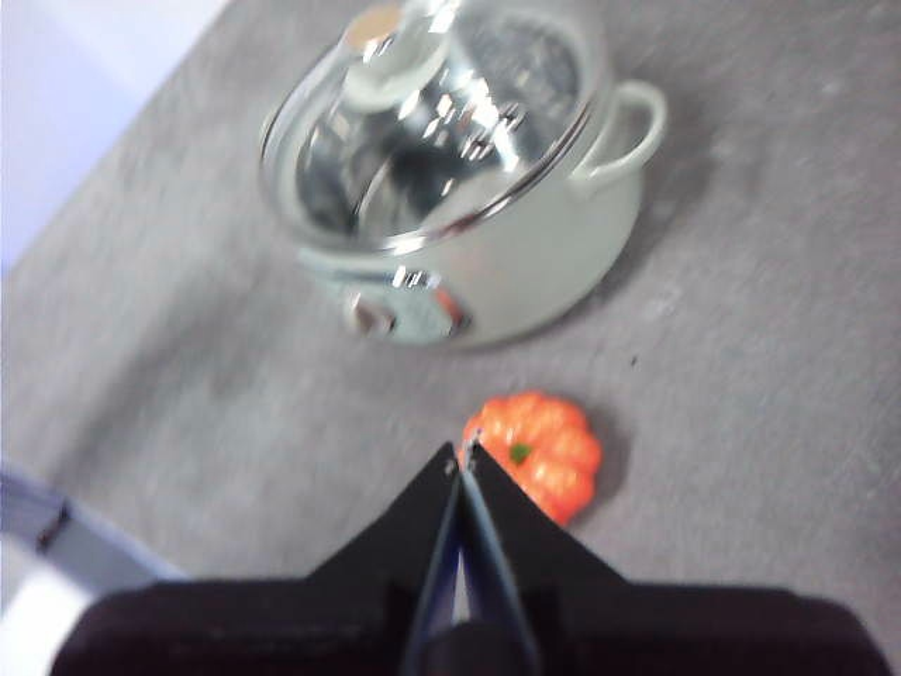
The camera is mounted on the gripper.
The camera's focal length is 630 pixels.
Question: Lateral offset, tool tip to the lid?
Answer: Right: 0.4 inches

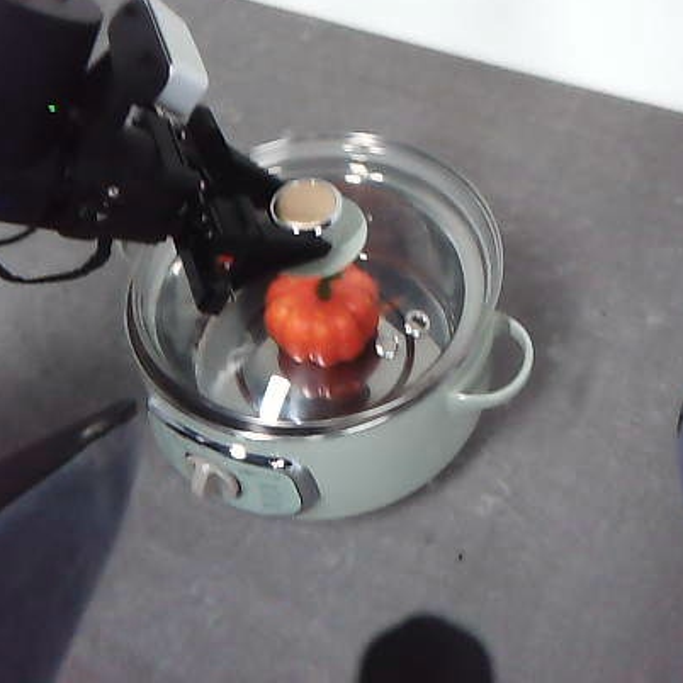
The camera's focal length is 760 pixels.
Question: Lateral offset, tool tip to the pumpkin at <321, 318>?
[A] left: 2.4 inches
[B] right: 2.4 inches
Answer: [A]

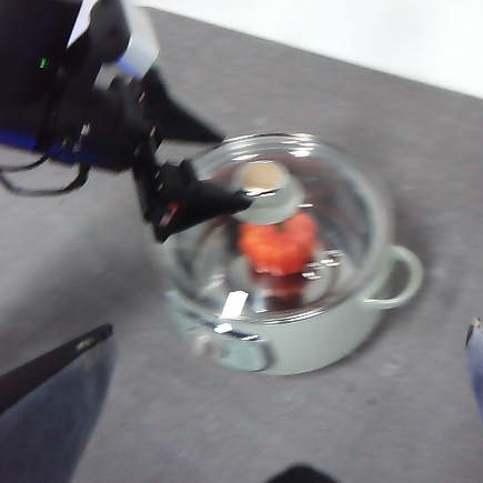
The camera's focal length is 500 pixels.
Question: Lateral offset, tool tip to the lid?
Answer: Left: 0.6 inches

